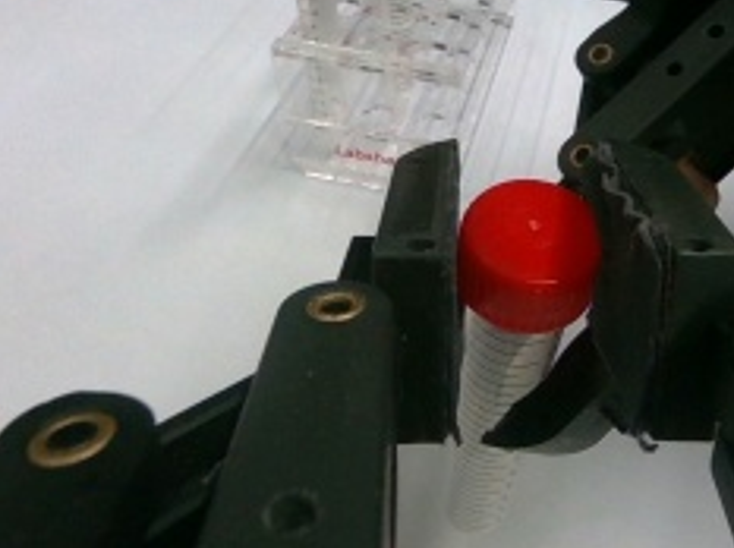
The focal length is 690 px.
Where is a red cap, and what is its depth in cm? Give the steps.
Pixel: (530, 247)
Edges: (529, 181), (529, 332)
Size in pixels = 332 - 181 = 151 px
Real size ~ 2.1 cm
Distance from the camera = focal length * real size / size in pixels = 690 * 2.1 / 151 = 9.6 cm
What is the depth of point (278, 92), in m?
0.368
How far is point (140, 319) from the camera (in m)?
0.268
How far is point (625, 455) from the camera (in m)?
0.239
